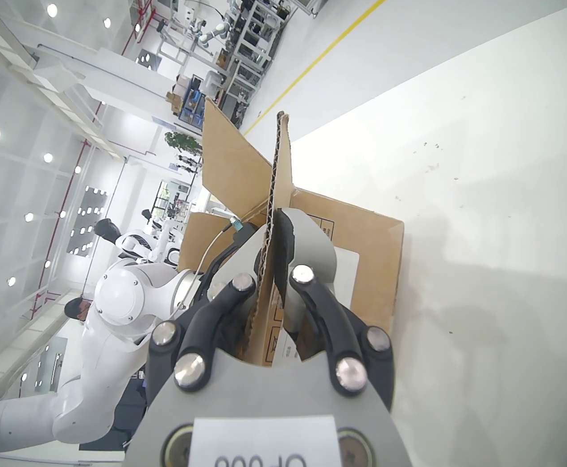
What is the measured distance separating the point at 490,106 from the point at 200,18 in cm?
659.3

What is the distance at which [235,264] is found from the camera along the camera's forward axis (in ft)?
0.331

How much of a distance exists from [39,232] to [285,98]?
8111mm

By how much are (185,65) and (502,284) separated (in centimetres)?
681.2

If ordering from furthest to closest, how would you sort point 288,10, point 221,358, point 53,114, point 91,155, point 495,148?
point 91,155, point 53,114, point 288,10, point 495,148, point 221,358

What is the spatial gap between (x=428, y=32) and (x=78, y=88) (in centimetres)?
794.9

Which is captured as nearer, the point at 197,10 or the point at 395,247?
the point at 395,247

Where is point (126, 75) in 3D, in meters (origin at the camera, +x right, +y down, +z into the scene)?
(-4.066, -4.093, 4.953)

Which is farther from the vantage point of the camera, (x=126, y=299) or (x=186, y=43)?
(x=186, y=43)

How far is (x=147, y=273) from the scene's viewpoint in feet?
0.953

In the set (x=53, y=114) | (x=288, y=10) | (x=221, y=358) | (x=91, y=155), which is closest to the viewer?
(x=221, y=358)

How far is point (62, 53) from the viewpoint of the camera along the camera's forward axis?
4.251 meters

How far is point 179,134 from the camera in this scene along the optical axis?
6.116m

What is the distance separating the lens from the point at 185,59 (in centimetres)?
461.4

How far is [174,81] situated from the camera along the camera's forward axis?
5440 mm

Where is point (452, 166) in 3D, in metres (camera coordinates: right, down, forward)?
(0.226, -0.089, 0.281)

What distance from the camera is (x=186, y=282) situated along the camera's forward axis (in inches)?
11.27

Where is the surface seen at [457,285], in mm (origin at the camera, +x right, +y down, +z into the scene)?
(200, 61, 246)

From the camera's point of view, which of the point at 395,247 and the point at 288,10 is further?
the point at 288,10

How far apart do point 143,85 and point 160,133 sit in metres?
1.818

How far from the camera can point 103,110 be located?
6185 millimetres

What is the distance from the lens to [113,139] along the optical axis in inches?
252.78

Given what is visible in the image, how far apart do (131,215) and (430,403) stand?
8686 mm
